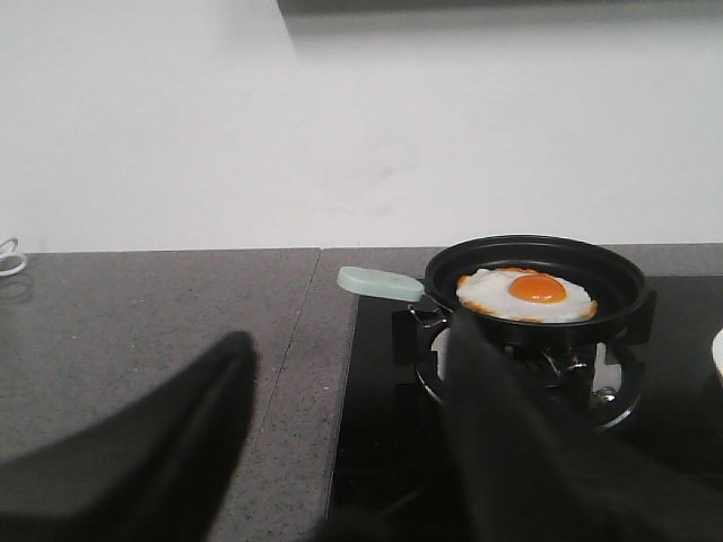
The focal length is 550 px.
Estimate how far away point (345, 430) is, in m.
0.41
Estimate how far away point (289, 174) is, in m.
0.71
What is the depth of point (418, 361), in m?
0.46
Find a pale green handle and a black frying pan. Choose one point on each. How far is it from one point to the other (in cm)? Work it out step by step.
Pale green handle: at (381, 283), depth: about 39.3 cm
Black frying pan: at (619, 279), depth: about 45.7 cm
Gap across the image: about 19.7 cm
Depth gap = 45.7 - 39.3 = 6.4 cm
Total distance = sqrt(gap across the image^2 + depth gap^2) = sqrt(19.7^2 + 6.4^2) = 20.7 cm
